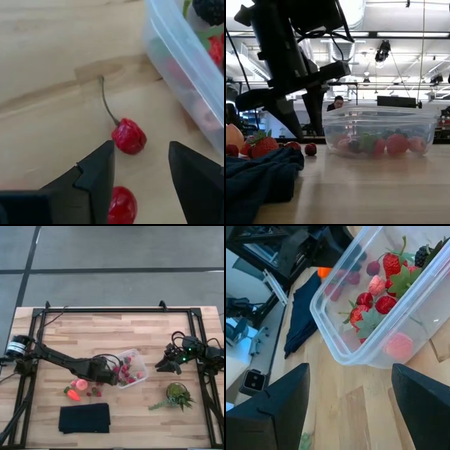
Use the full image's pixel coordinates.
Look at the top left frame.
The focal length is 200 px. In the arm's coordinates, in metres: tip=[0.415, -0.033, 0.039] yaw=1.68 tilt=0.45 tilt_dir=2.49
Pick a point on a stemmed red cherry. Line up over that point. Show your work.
Stemmed red cherry: pixel (129, 136)
Where the gripper would land: (129, 142)
Offset right in the image ≈ -0.001 m
Offset up in the image ≈ 0.004 m
Image right, in the arm's axes = (cos(yaw), sin(yaw)) = (cos(1.68), sin(1.68)) = (-0.109, 0.994)
Image up, in the arm's axes = (-sin(yaw), cos(yaw)) = (-0.994, -0.109)
Move = offset right × image right + offset up × image up = -0.001 × (-0.109, 0.994) + 0.004 × (-0.994, -0.109) = (-0.004, -0.001) m
New position = tip + move = (0.415, -0.033) + (-0.004, -0.001) = (0.411, -0.034) m
Length of the move = √((-0.004)² + (-0.001)²) = 0.004 m
Lined up already (within 0.02 m)? 0.004 < 0.02, so yes
